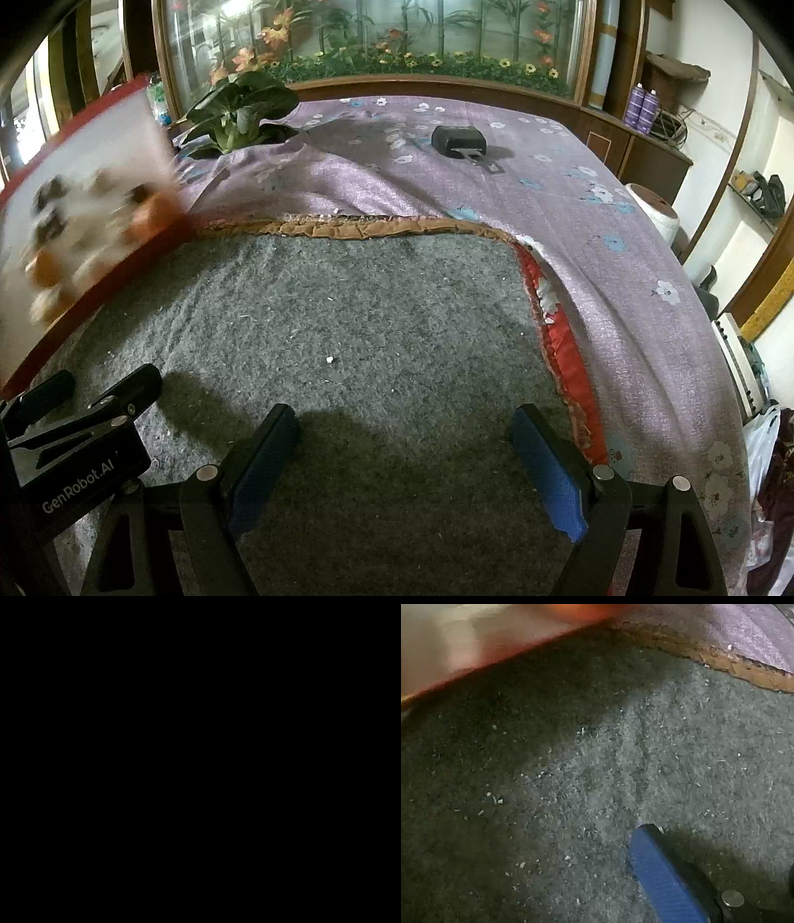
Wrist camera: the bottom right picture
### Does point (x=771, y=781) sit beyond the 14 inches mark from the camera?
no

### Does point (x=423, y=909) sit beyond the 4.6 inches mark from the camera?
no

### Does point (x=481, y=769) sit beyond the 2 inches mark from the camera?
yes

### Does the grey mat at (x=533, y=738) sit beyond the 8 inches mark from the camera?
no

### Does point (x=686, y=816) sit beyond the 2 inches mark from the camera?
yes

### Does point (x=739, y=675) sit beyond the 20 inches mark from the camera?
no

